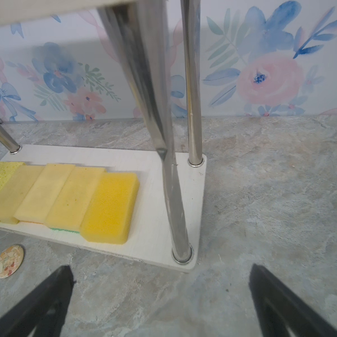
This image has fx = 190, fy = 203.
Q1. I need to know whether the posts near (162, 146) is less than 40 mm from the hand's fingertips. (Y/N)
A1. N

